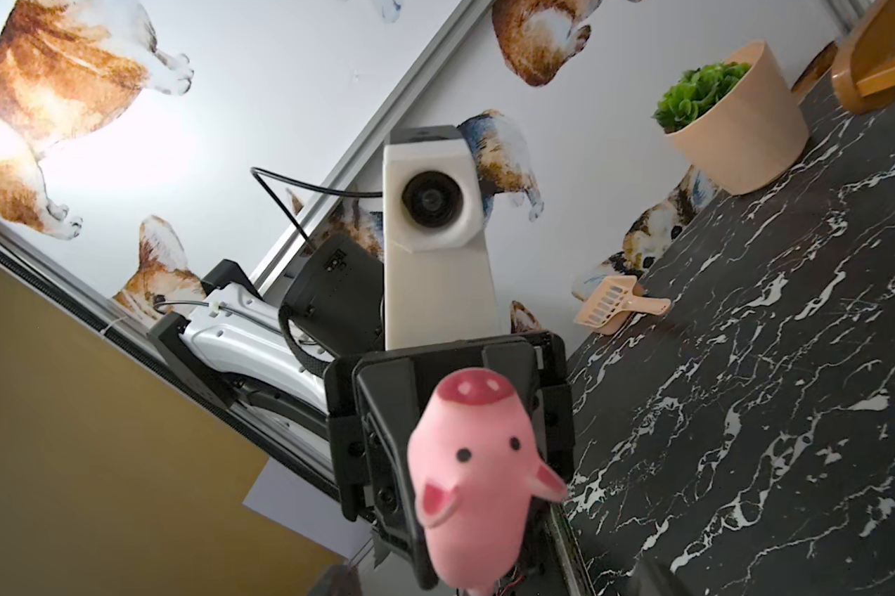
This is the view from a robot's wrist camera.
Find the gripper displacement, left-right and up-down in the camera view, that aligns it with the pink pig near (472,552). 5 millimeters left and 10 millimeters up to line up with the pink pig.
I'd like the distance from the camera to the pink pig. It's roughly 90 millimeters from the lens.
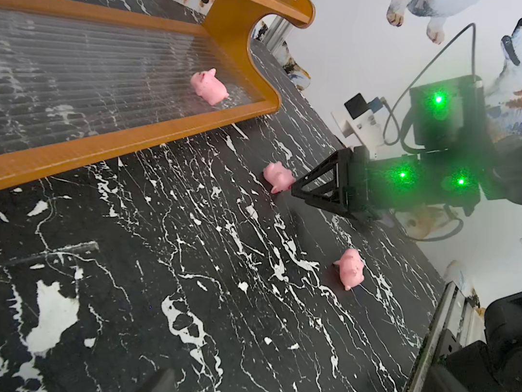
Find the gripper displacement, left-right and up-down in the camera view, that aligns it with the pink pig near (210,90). 117 millimeters left and 19 millimeters up to line up with the pink pig near (210,90).
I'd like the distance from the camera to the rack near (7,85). It's roughly 261 millimeters from the lens.
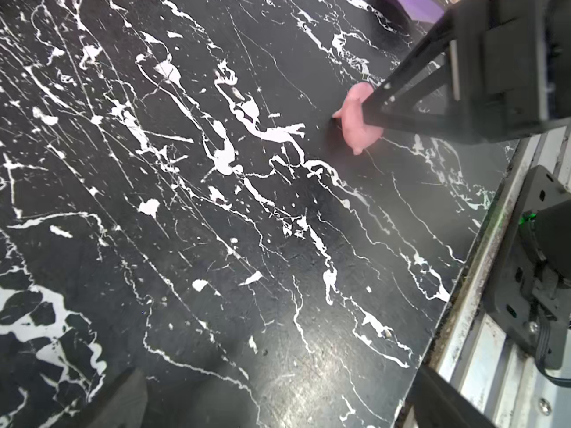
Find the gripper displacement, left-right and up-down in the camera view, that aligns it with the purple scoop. 151 millimeters right and 143 millimeters up to line up with the purple scoop.
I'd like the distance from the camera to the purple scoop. It's roughly 338 millimeters from the lens.
